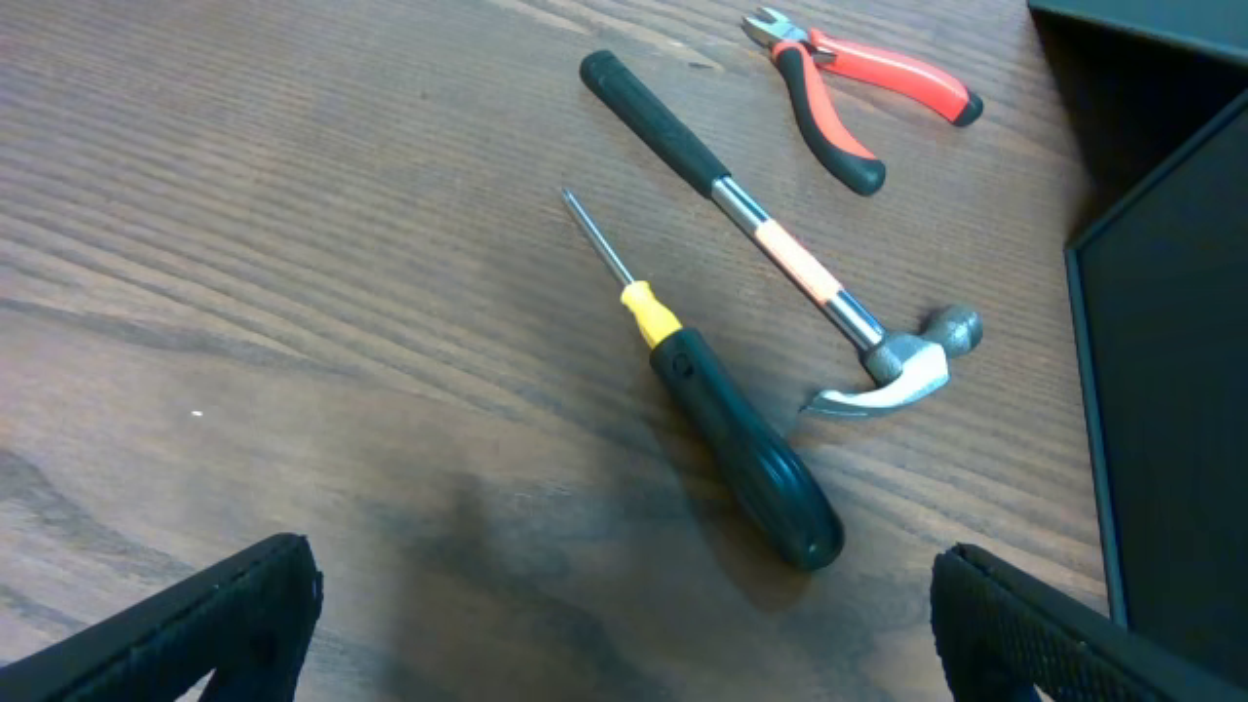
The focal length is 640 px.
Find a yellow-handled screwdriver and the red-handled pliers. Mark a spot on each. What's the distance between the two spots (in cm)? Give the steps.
Yellow-handled screwdriver: pixel (777, 494), depth: about 16.9 cm
Red-handled pliers: pixel (808, 51), depth: about 27.4 cm
Gap across the image: about 17.3 cm
Depth gap = 27.4 - 16.9 = 10.5 cm
Straight-line distance = sqrt(gap across the image^2 + depth gap^2) = sqrt(17.3^2 + 10.5^2) = 20.2 cm
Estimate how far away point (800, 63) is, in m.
0.264
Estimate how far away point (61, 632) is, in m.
0.153
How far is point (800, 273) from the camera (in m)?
0.219
